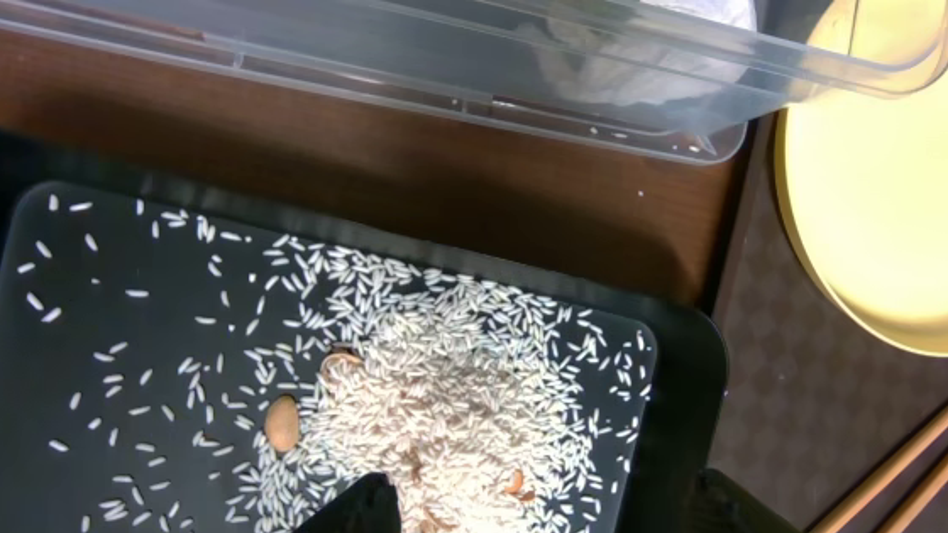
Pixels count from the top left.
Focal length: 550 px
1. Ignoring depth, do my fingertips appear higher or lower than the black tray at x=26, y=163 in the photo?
lower
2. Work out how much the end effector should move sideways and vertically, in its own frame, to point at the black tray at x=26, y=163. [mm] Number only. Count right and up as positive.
-164, 36
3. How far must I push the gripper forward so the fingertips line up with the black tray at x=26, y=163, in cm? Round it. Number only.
11
